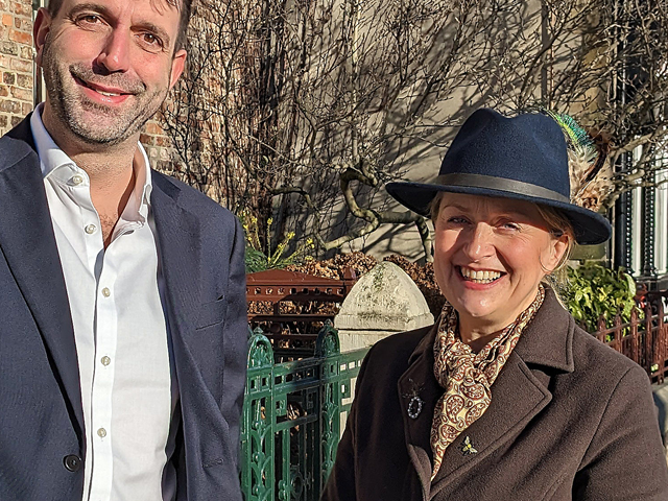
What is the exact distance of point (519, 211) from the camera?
8.06 ft

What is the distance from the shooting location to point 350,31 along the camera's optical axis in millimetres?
10571

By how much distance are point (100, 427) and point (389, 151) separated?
8908 mm

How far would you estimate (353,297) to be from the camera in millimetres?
5342

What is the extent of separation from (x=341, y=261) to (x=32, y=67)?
2.73m

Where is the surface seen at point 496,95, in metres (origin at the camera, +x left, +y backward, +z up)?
(-1.44, -10.75, 1.38)

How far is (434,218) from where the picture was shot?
261cm

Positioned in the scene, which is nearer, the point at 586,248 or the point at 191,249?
the point at 191,249

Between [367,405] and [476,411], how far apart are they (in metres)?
0.30

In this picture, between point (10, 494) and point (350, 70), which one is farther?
point (350, 70)

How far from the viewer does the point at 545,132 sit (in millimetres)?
2501

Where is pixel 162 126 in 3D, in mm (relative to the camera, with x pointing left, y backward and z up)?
(1364, -9601, 983)

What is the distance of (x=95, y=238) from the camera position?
2.22 metres

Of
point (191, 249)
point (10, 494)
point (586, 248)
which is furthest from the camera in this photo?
point (586, 248)

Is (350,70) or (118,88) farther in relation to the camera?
(350,70)

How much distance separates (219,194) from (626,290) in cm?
356

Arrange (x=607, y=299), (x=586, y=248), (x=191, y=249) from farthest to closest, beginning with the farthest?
1. (x=586, y=248)
2. (x=607, y=299)
3. (x=191, y=249)

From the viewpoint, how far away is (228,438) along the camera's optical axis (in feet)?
7.75

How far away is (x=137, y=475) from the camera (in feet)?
7.04

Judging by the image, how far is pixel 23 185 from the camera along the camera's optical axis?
2.16 meters

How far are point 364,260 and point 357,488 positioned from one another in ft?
21.0

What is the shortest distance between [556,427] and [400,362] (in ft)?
1.41

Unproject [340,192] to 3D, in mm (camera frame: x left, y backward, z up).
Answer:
(-61, -10867, 521)
